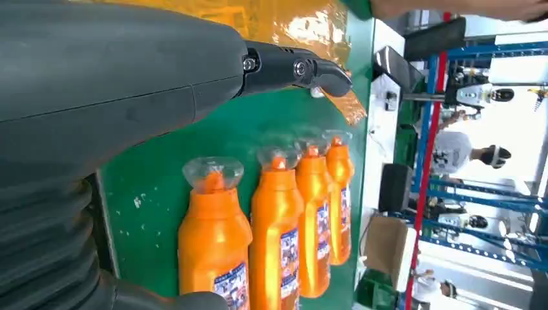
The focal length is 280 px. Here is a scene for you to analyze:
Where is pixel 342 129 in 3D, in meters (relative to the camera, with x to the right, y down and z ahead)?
(0.154, -0.066, 0.668)

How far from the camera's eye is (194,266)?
25.9cm

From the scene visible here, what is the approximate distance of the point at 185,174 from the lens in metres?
0.275

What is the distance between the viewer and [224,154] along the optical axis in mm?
331

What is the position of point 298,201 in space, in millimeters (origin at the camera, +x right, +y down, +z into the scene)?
(27, 61, 378)

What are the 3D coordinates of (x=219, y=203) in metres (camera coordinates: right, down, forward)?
(-0.057, 0.046, 0.268)

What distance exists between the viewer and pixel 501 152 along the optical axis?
2.194 meters

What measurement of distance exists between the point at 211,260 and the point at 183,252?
30 millimetres

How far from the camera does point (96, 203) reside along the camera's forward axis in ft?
0.686

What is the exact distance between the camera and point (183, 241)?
0.872 feet

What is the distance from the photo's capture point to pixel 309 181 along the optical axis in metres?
0.461

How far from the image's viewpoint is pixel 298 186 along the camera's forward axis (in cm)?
46.6

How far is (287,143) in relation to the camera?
454 mm

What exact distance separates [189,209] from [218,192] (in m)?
0.035
